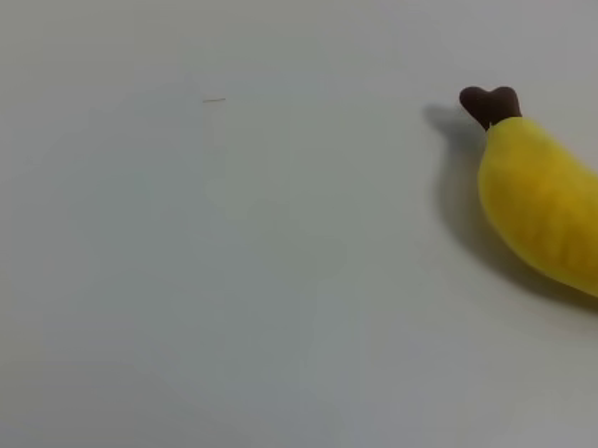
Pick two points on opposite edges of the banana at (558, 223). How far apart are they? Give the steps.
Real size: about 4.9 cm
Endpoints: (529, 265), (593, 173)
Apparent size = sqrt((593 - 529)^2 + (265 - 173)^2) = 112 px
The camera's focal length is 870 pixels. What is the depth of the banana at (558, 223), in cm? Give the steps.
Distance = focal length * real size / apparent size = 870 * 4.9 / 112 = 38.1 cm
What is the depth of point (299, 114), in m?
0.459
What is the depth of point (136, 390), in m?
0.375
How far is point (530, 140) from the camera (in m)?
0.403
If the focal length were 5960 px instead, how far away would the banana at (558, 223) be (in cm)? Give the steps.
Distance = focal length * real size / apparent size = 5960 * 4.9 / 112 = 260.8 cm
